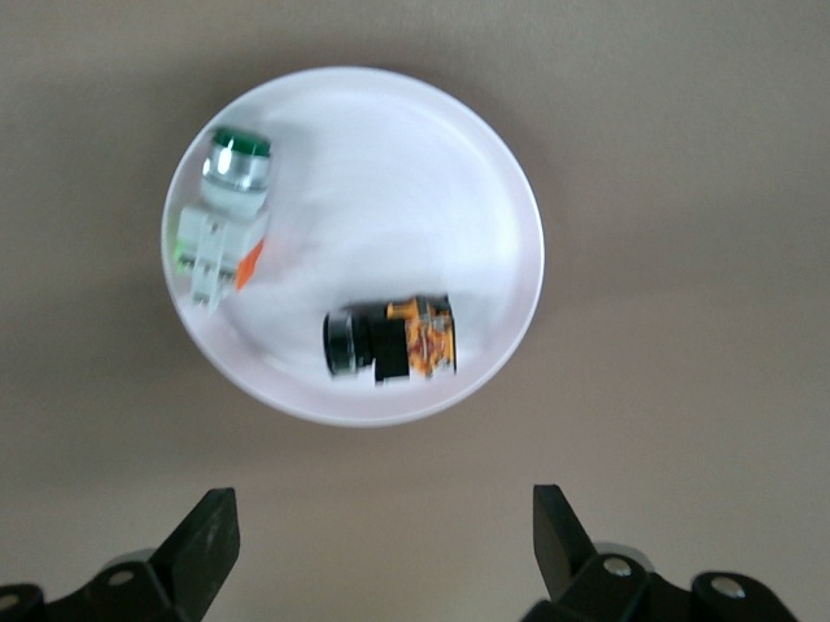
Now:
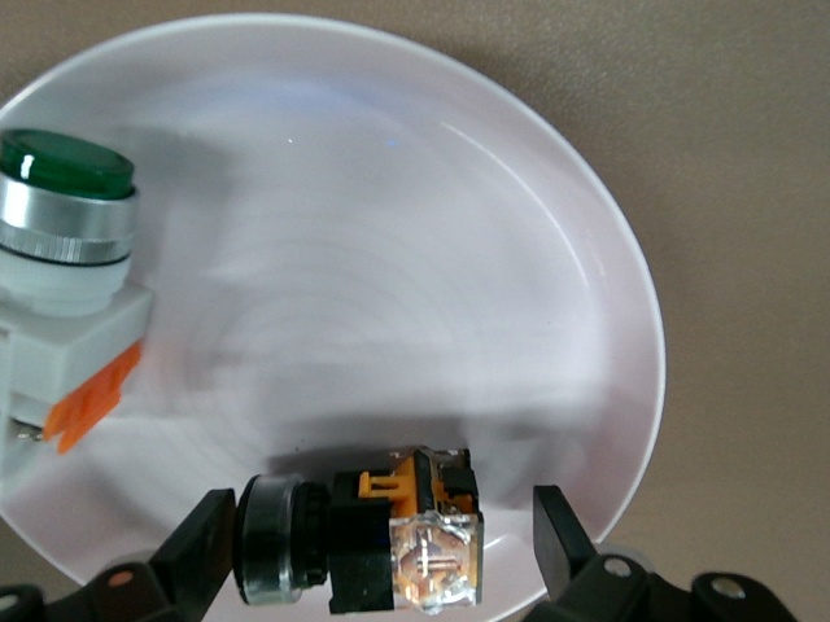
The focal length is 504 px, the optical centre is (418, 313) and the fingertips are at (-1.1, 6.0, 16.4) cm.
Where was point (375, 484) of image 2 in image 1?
[396, 308]
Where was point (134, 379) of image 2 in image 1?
[258, 261]
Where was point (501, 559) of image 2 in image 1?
[467, 363]
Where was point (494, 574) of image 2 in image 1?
[464, 368]
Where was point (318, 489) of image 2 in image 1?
[363, 319]
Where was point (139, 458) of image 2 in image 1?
[260, 309]
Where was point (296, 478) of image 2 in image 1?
[352, 311]
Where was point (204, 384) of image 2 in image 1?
[297, 262]
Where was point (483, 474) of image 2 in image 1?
[455, 310]
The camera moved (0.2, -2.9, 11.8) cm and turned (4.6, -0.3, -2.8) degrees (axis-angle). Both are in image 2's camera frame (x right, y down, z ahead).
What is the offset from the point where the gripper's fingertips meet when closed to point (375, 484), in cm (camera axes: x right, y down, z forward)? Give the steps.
Same point in image 1: (396, 308)
Lens distortion: small
With the camera's turn undone = (396, 308) rotated by (-4.6, 0.3, 2.8) degrees = (398, 347)
Disparity in y = 347 - 484 = -137 px
Pixels from centre = 347 - 313 = 34 px
Depth = (focal length * move down - pixels from centre * move ahead) / disparity = (504 * (-2.9) - 34 * 11.8) / (-137) = (-1461.6 - 401.2) / (-137) = -1862.8 / (-137) = 13.6 cm
Right of the camera = (x - centre x) * depth / focal length = (375 - 418) * 13.6 / 504 = -1.2 cm
Down from the camera = (y - centre y) * depth / focal length = (484 - 313) * 13.6 / 504 = 4.6 cm
From the fingertips = (right, down, depth) - fingertips = (-1.2, 4.6, 13.6) - (-1.1, 6.0, 16.4) = (-0.1, -1.4, -2.8) cm
Between the fingers? maybe
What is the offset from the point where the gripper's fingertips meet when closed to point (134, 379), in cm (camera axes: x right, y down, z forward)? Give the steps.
Same point in image 1: (258, 261)
Lens distortion: small
With the camera's turn undone = (258, 261) rotated by (-4.6, 0.3, 2.8) degrees = (264, 294)
Disparity in x = 264 - 134 = 130 px
Pixels from centre = 264 - 418 = -154 px
Depth = (focal length * move right - pixels from centre * move ahead) / disparity = (504 * 0.2 - (-154) * 11.8) / 130 = (100.8 - (-1817.2)) / 130 = 1918 / 130 = 14.8 cm
Right of the camera = (x - centre x) * depth / focal length = (134 - 418) * 14.8 / 504 = -8.3 cm
Down from the camera = (y - centre y) * depth / focal length = (379 - 313) * 14.8 / 504 = 1.9 cm
From the fingertips = (right, down, depth) - fingertips = (-8.3, 1.9, 14.8) - (-1.1, 6.0, 16.4) = (-7.2, -4.1, -1.6) cm
Between the fingers? no
